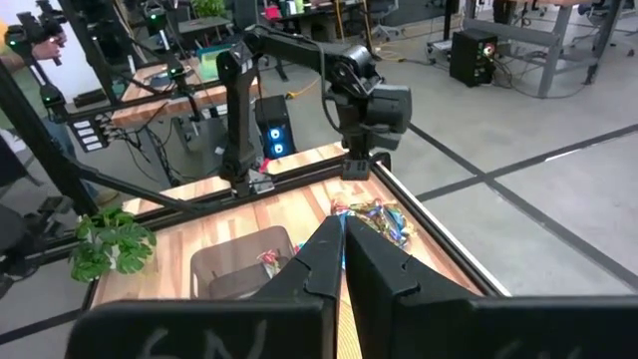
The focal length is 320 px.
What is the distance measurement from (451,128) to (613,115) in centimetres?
127.2

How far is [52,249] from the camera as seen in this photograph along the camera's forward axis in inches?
32.38

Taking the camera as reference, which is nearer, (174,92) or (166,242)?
(166,242)

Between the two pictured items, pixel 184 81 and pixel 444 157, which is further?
pixel 444 157

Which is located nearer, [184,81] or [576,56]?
[184,81]

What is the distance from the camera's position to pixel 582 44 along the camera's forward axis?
10.626ft

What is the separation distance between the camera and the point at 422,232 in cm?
71.6

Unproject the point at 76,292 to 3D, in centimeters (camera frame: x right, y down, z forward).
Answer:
(-137.6, 66.1, 184.1)

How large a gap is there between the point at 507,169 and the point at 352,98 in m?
2.11

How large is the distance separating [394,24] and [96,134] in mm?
5086

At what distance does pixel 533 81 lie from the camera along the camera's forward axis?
3247 mm

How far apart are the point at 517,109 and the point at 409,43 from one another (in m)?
2.71

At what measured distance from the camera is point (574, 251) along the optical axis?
160.7cm

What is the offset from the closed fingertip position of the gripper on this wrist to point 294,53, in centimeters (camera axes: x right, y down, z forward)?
(-4.9, -23.5, 45.8)

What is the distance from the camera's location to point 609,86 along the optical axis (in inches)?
118.70

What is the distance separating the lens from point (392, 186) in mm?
854

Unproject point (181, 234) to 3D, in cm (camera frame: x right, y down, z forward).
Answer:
(-34.2, 14.6, 82.2)

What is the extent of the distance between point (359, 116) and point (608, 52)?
15.196 ft

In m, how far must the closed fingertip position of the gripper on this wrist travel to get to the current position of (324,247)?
0.03

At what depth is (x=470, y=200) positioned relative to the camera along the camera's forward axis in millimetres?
2018

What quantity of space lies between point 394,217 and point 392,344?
2.295 feet

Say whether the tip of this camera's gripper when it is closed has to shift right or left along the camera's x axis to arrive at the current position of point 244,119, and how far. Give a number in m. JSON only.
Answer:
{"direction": "left", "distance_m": 0.176}

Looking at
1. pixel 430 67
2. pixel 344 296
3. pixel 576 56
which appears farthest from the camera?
pixel 430 67

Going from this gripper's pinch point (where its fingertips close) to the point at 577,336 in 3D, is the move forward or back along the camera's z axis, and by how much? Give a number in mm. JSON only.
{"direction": "back", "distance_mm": 73}

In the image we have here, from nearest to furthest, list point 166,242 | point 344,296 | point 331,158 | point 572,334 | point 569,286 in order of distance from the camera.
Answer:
point 572,334
point 344,296
point 166,242
point 331,158
point 569,286

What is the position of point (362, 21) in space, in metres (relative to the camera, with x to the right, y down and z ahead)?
(0.723, -2.465, 5.117)

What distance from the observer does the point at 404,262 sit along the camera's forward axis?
7.3cm
